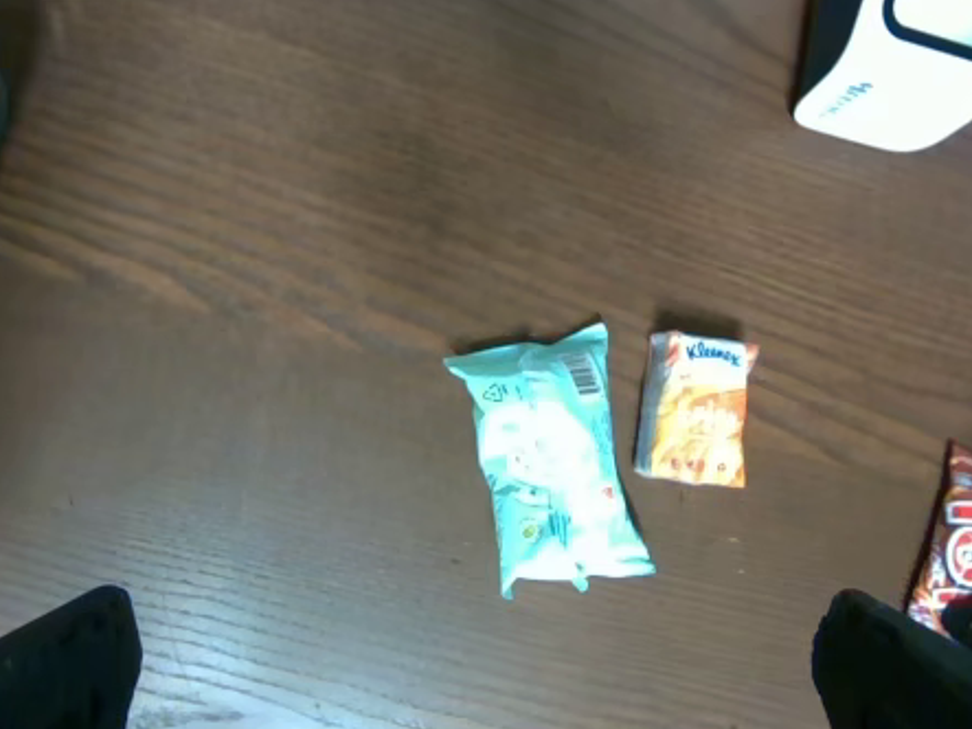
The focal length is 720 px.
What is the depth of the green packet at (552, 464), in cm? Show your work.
Actual size ≈ 12.2 cm
Edge pixels: (525, 342), (581, 588)
Size in pixels = √((581 − 525)² + (588 − 342)²) = 252 px
Distance from the camera = focal length × actual size / size in pixels = 720 × 12.2 / 252 = 34.9 cm
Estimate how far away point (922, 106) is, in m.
0.368
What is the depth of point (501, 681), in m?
0.358
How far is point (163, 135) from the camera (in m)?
0.343
